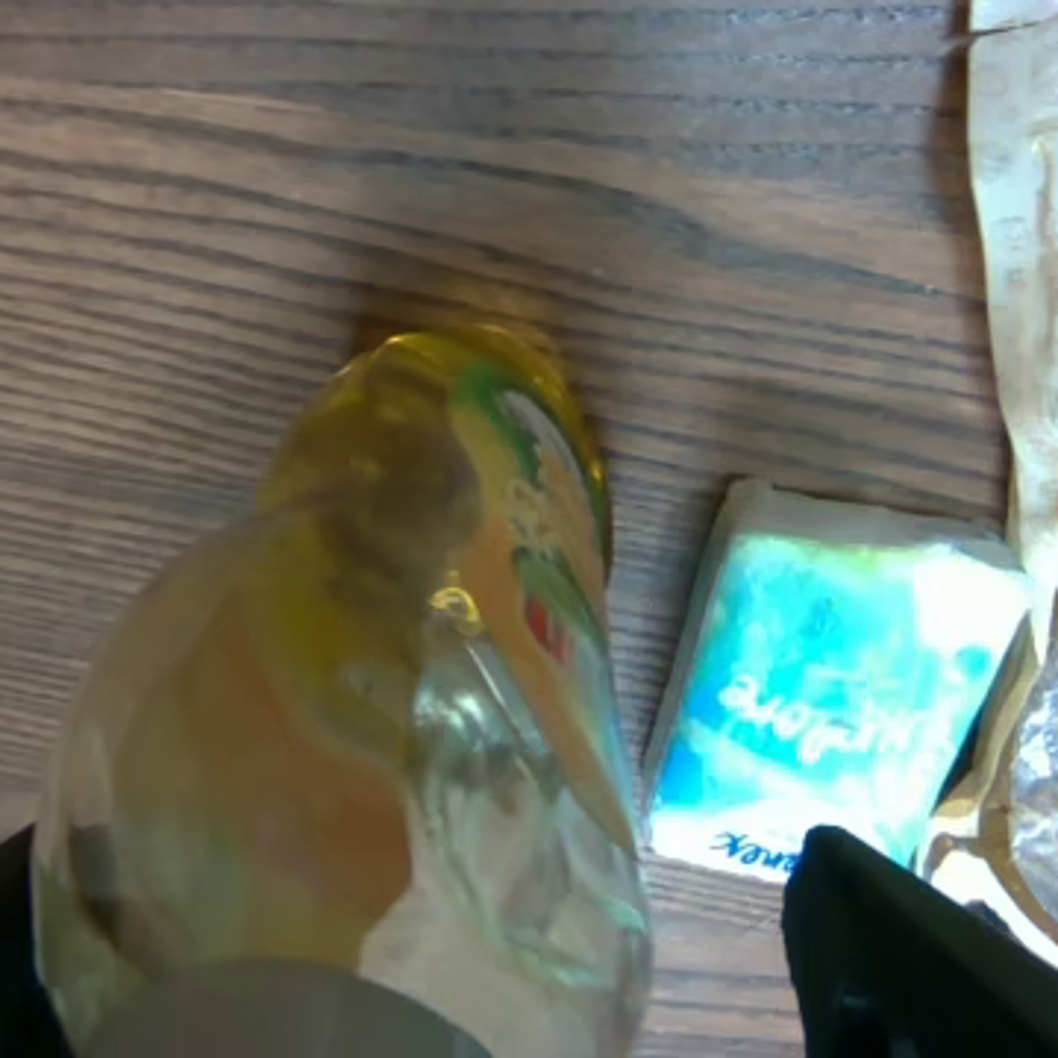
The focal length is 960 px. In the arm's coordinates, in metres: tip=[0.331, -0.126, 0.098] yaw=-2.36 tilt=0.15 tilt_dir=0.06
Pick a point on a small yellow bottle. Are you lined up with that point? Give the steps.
Small yellow bottle: pixel (336, 833)
Going straight down, the gripper lands at: (502, 517)
Gap right in the picture ≈ -0.004 m
Gap up in the picture ≈ 0.020 m (as if seen from straight overhead; perspective puts the point's pixel below the landing spot)
Picture right, in the arm's axes = (cos(yaw), sin(yaw)) = (cos(-2.36), sin(-2.36)) = (-0.710, -0.704)
Picture up, in the arm's axes = (-sin(yaw), cos(yaw)) = (0.704, -0.710)
Move = gap right * picture right + gap up * picture up = -0.004 * (-0.710, -0.704) + 0.020 * (0.704, -0.710) = (0.017, -0.011) m
Goal = tip + move = (0.331, -0.126) + (0.017, -0.011) = (0.348, -0.137) m
Distance to move = sqrt(0.017^2 + (-0.011)^2) = 0.02025 m
Lined up (within 0.02 m)? 0.02025 >= 0.02, so no
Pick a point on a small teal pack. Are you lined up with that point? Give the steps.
Small teal pack: pixel (859, 601)
Going straight down, the gripper lands at: (502, 517)
Gap right in the picture ≈ 0.062 m
Gap up in the picture ≈ -0.001 m
Picture right, in the arm's axes = (cos(yaw), sin(yaw)) = (cos(-2.36), sin(-2.36)) = (-0.710, -0.704)
Picture up, in the arm's axes = (-sin(yaw), cos(yaw)) = (0.704, -0.710)
Move = gap right * picture right + gap up * picture up = 0.062 * (-0.710, -0.704) + (-0.001) * (0.704, -0.710) = (-0.045, -0.043) m
Goal = tip + move = (0.331, -0.126) + (-0.045, -0.043) = (0.286, -0.169) m
Distance to move = sqrt((-0.045)^2 + (-0.043)^2) = 0.062 m
Lined up (within 0.02 m)? 0.062 >= 0.02, so no
